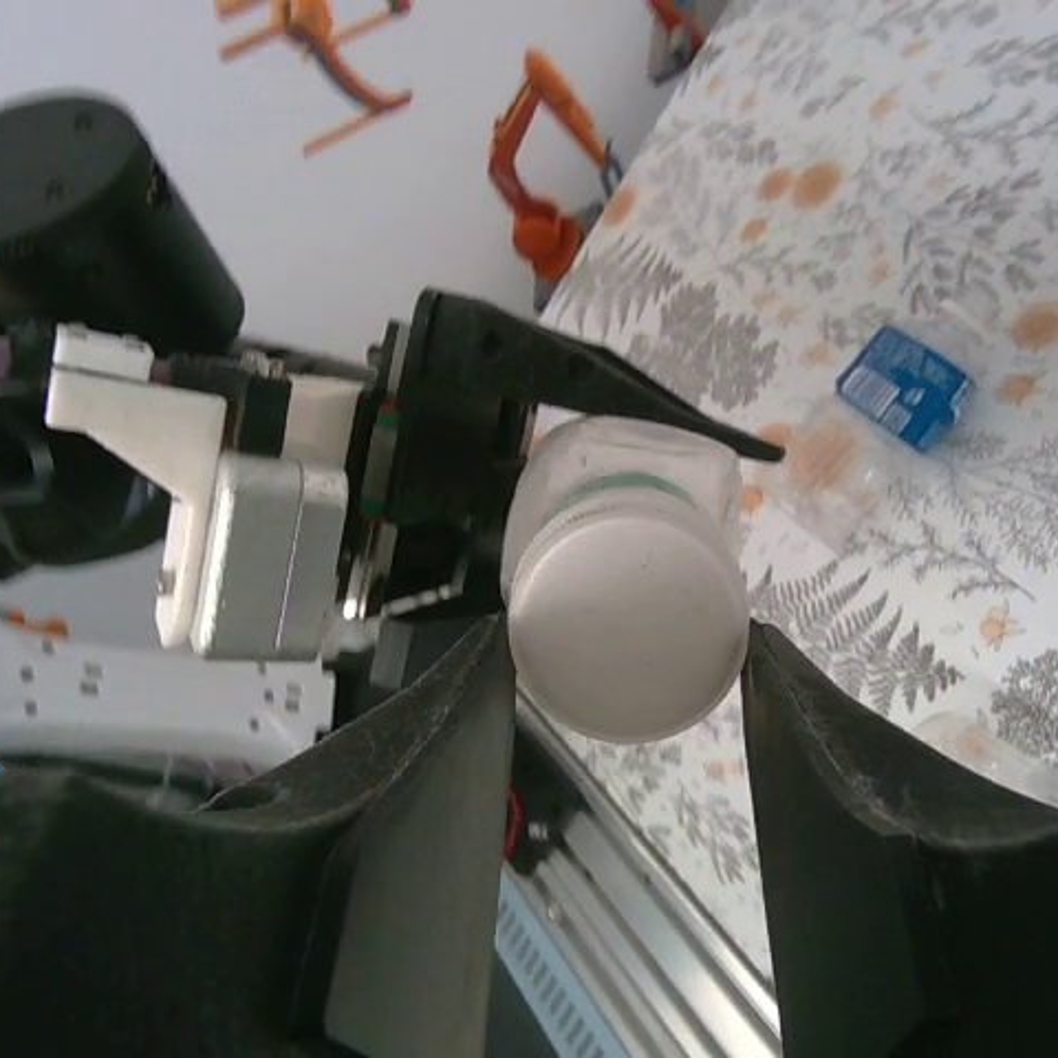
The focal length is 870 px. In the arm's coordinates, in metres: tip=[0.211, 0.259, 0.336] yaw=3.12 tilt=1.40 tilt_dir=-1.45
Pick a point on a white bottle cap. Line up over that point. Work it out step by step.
White bottle cap: pixel (624, 618)
Spot straight below the gripper: (633, 637)
Offset right in the picture ≈ 0.007 m
Offset up in the picture ≈ -0.002 m
Picture right, in the arm's axes = (cos(yaw), sin(yaw)) = (cos(3.12), sin(3.12)) = (-1.000, 0.022)
Picture up, in the arm's axes = (-sin(yaw), cos(yaw)) = (-0.022, -1.000)
Move = offset right × picture right + offset up × picture up = 0.007 × (-1.000, 0.022) + (-0.002) × (-0.022, -1.000) = (-0.007, 0.002) m
Target = tip + move = (0.211, 0.259) + (-0.007, 0.002) = (0.204, 0.261) m
Length of the move = √((-0.007)² + 0.002²) = 0.007 m
Lined up to begin with (within 0.02 m)? 0.007 < 0.02, so yes
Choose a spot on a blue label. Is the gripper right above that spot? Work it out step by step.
Blue label: pixel (904, 391)
Spot straight below the gripper: (633, 637)
Offset right in the picture ≈ -0.041 m, ignoring height (the point only appears right of the landing spot because of the viewpoint)
Offset up in the picture ≈ 0.217 m
Picture right, in the arm's axes = (cos(yaw), sin(yaw)) = (cos(3.12), sin(3.12)) = (-1.000, 0.022)
Picture up, in the arm's axes = (-sin(yaw), cos(yaw)) = (-0.022, -1.000)
Move = offset right × picture right + offset up × picture up = -0.041 × (-1.000, 0.022) + 0.217 × (-0.022, -1.000) = (0.036, -0.218) m
Target = tip + move = (0.211, 0.259) + (0.036, -0.218) = (0.247, 0.041) m
Length of the move = √(0.036² + (-0.218)²) = 0.221 m
Lined up (within 0.02 m)? 0.221 ≥ 0.02, so no
